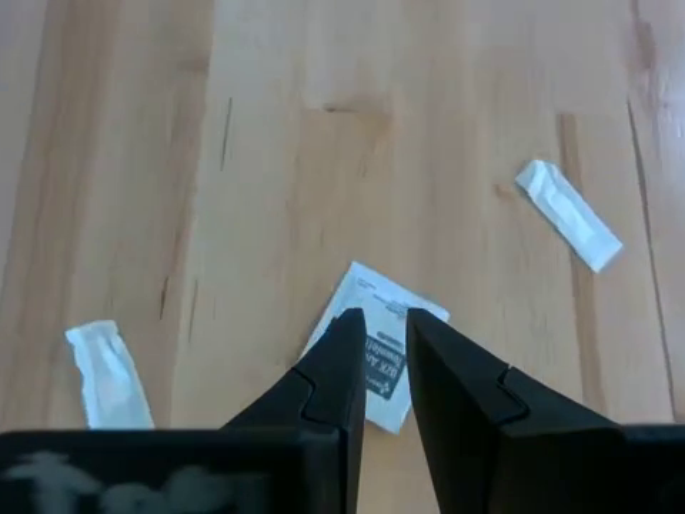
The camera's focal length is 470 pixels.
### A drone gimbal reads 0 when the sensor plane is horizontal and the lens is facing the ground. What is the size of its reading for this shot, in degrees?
16 deg.

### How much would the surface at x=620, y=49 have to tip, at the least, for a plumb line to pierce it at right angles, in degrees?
0 deg.

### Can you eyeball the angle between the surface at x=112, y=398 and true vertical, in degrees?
89 deg.

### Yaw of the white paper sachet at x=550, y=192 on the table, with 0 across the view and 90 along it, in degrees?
51 deg.

